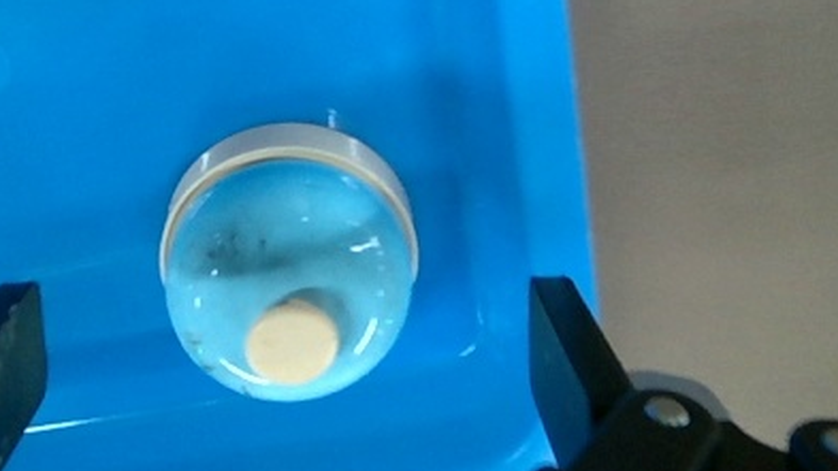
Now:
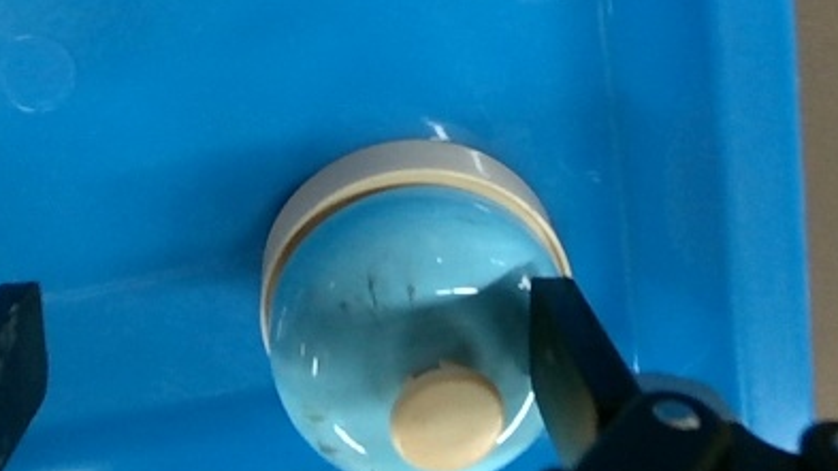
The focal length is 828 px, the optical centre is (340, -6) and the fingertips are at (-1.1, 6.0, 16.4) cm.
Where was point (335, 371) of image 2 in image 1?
[210, 305]
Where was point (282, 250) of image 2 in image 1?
[176, 211]
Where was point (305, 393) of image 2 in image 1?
[190, 323]
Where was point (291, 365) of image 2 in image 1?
[180, 301]
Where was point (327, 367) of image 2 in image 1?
[206, 302]
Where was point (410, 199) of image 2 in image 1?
[275, 169]
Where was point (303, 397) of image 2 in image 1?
[188, 326]
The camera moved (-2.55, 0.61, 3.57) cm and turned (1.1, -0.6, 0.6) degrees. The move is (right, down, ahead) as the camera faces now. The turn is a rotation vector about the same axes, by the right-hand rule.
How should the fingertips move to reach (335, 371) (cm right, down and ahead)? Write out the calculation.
In image 1: (210, 305)
Lens distortion: small
Corrected for the turn = (210, 305) rotated by (-1.1, 0.6, -0.6) degrees = (221, 324)
Disparity in x = 221 - 335 = -114 px
Pixels from centre = 221 - 340 = -119 px
Depth = (focal length * move right - pixels from centre * move ahead) / disparity = (828 * (-2.55) - (-119) * 3.57) / (-114) = (-2111.4 - (-424.83)) / (-114) = -1686.57 / (-114) = 14.8 cm
Right of the camera = (x - centre x) * depth / focal length = (335 - 340) * 14.8 / 828 = -0.1 cm
Down from the camera = (y - centre y) * depth / focal length = (371 - (-6)) * 14.8 / 828 = 6.7 cm
From the fingertips = (right, down, depth) - fingertips = (-0.1, 6.7, 14.8) - (-1.1, 6.0, 16.4) = (1.0, 0.7, -1.6) cm
Between the fingers? yes
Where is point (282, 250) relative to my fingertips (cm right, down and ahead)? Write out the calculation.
In image 1: (176, 211)
Lens distortion: small
Corrected for the turn = (176, 211) rotated by (-1.1, 0.6, -0.6) degrees = (187, 229)
Disparity in x = 187 - 282 = -95 px
Pixels from centre = 187 - 340 = -153 px
Depth = (focal length * move right - pixels from centre * move ahead) / disparity = (828 * (-2.55) - (-153) * 3.57) / (-95) = (-2111.4 - (-546.21)) / (-95) = -1565.19 / (-95) = 16.5 cm
Right of the camera = (x - centre x) * depth / focal length = (282 - 340) * 16.5 / 828 = -1.2 cm
Down from the camera = (y - centre y) * depth / focal length = (250 - (-6)) * 16.5 / 828 = 5.1 cm
From the fingertips = (right, down, depth) - fingertips = (-1.2, 5.1, 16.5) - (-1.1, 6.0, 16.4) = (-0.1, -0.9, 0.1) cm
Between the fingers? yes
